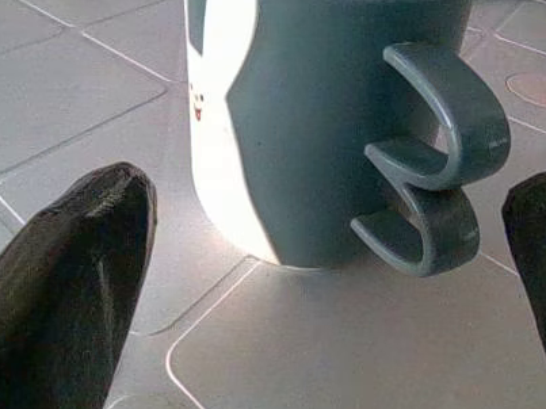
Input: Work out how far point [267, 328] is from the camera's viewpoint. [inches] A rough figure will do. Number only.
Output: 6
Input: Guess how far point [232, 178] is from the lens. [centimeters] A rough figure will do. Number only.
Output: 15
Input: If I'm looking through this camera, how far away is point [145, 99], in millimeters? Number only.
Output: 265
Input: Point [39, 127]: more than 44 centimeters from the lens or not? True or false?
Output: False.
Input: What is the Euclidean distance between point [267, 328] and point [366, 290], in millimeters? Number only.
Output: 34
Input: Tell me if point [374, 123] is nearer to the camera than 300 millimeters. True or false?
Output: True.
